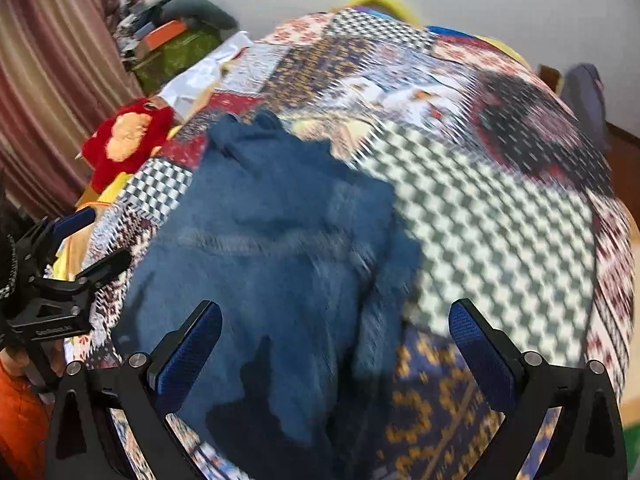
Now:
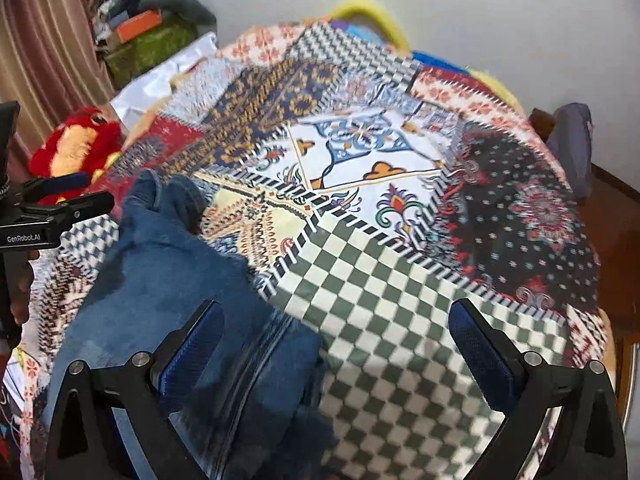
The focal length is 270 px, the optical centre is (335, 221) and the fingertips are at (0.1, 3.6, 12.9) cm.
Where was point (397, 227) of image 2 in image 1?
[441, 130]
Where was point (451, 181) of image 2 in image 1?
[474, 102]
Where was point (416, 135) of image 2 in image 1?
[443, 76]
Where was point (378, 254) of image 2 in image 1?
[430, 146]
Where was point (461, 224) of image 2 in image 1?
[486, 129]
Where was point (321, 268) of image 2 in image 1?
[391, 155]
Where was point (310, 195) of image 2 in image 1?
[372, 111]
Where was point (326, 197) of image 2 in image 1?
[385, 111]
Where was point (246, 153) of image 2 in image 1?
[311, 99]
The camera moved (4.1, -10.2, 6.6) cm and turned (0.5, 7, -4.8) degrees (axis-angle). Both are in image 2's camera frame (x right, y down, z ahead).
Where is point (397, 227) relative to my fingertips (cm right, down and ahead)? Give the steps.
Match in image 1: (441, 130)
Lens distortion: too large to triangulate
Depth by eye ≈ 23.5 cm
Right of the camera ≈ 5.6 cm
Down from the camera ≈ 0.5 cm
Offset = (right, down, depth) − fingertips = (5.6, 0.5, 23.5) − (0.1, 3.6, 12.9) = (5.5, -3.1, 10.6) cm
Between the fingers? no
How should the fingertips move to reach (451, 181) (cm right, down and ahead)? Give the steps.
Match in image 1: (474, 102)
Lens distortion: too large to triangulate
Depth by eye ≈ 26.2 cm
Right of the camera ≈ 12.2 cm
Down from the camera ≈ -4.2 cm
Offset = (right, down, depth) − fingertips = (12.2, -4.2, 26.2) − (0.1, 3.6, 12.9) = (12.1, -7.8, 13.3) cm
Between the fingers? no
